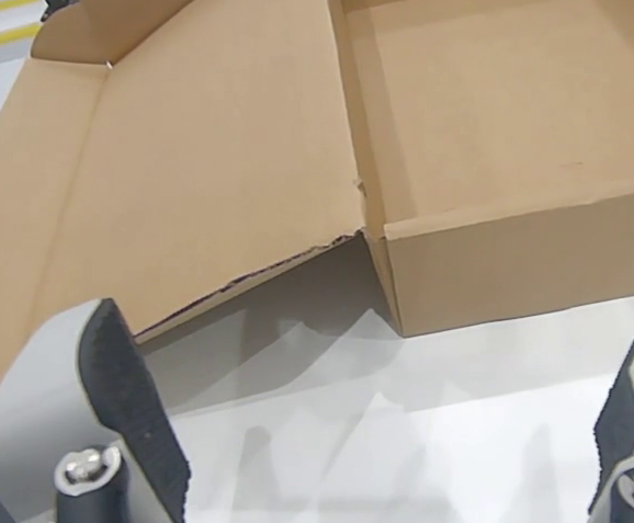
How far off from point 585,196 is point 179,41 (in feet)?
0.980

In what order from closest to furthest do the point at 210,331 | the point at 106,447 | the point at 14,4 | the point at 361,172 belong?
the point at 106,447 < the point at 361,172 < the point at 210,331 < the point at 14,4

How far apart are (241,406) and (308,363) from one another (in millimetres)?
35

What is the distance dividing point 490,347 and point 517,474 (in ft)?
0.181

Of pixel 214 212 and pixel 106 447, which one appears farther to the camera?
pixel 214 212

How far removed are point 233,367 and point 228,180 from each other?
0.283ft

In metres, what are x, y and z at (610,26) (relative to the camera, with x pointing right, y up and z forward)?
(0.186, 0.149, 0.340)

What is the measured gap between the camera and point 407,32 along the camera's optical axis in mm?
372

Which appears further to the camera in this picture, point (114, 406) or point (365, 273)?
point (365, 273)

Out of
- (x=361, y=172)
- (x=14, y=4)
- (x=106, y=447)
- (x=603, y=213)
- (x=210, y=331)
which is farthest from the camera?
(x=14, y=4)

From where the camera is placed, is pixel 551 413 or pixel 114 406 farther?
pixel 551 413

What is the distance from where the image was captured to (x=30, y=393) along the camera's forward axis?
0.086 metres

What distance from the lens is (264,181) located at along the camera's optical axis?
23.0 centimetres

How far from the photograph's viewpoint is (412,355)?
0.743ft

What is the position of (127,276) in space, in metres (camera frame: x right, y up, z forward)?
(-0.090, -0.007, 0.250)

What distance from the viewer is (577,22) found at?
13.73 inches

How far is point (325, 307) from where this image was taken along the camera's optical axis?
25.3cm

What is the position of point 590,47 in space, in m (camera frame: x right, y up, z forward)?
(0.168, 0.132, 0.331)

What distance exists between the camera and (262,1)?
32.8cm

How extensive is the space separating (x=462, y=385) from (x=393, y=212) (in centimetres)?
10.2

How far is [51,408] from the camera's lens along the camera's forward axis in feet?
0.272

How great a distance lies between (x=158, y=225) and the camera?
0.261 metres

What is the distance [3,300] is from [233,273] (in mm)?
165
